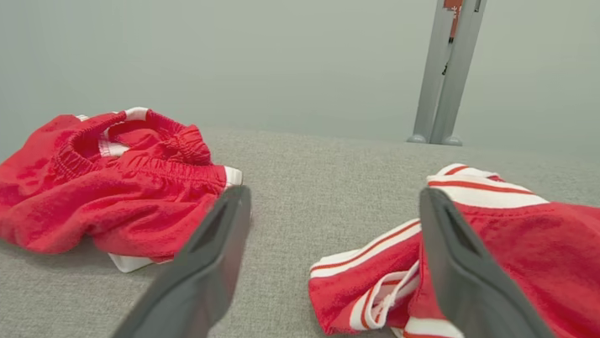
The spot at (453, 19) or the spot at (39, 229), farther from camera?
the spot at (453, 19)
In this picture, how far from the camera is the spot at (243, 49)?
70.8 cm
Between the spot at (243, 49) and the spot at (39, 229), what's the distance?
51.2 cm
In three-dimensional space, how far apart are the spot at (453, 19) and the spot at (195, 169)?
55.0 cm
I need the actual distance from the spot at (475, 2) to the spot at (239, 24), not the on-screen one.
38.4 cm
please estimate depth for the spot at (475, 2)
64.8 cm
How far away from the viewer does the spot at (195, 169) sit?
29.6 cm
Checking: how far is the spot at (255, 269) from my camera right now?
26.2 cm
